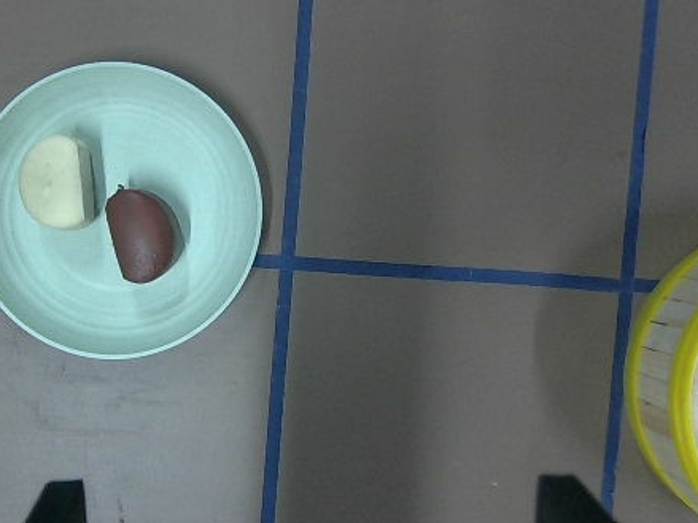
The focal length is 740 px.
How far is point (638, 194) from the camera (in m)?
0.524
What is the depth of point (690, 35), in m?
0.523
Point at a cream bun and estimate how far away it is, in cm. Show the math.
Pixel: (59, 180)
Edges: (57, 134), (57, 228)
Apparent span = 228 - 134 = 94 px
Actual span ≈ 6.2 cm
Depth = focal length * actual span / apparent span = 740 * 6.2 / 94 = 48.8 cm
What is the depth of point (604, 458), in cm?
52.7
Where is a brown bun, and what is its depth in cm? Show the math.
Pixel: (145, 236)
Edges: (133, 188), (155, 279)
Apparent span = sqrt((155 - 133)^2 + (279 - 188)^2) = 94 px
Actual span ≈ 6.2 cm
Depth = focal length * actual span / apparent span = 740 * 6.2 / 94 = 48.8 cm
